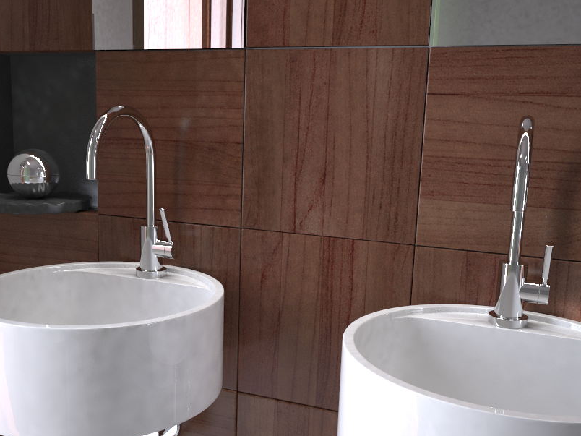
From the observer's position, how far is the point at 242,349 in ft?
3.94

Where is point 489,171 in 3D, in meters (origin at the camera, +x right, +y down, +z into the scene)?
(0.31, -0.07, 1.01)

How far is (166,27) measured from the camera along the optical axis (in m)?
1.17

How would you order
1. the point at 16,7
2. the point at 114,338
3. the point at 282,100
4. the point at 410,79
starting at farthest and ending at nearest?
1. the point at 16,7
2. the point at 282,100
3. the point at 410,79
4. the point at 114,338

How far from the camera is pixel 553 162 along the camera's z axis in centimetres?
98

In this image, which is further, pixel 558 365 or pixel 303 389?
pixel 303 389

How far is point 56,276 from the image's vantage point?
3.91ft

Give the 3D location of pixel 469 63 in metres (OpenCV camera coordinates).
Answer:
(0.27, -0.24, 1.00)

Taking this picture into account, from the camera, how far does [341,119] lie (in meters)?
1.08

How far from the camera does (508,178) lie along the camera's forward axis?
3.29ft

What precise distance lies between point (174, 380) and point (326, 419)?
0.36 metres

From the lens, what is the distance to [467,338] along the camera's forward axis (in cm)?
97

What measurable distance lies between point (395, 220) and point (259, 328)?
1.08 ft

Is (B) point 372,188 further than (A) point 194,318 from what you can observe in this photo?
Yes

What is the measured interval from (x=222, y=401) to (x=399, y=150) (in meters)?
0.59

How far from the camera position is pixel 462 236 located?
104 centimetres

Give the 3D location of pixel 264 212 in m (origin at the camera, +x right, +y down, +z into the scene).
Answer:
(-0.05, -0.01, 1.15)

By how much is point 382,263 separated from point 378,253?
19 millimetres

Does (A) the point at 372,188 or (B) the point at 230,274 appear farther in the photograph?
(B) the point at 230,274

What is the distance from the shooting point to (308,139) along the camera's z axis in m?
1.11

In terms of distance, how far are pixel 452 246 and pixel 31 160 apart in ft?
2.70

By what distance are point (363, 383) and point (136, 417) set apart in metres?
0.34

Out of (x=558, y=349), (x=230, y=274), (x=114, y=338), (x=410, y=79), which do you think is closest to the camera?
(x=114, y=338)
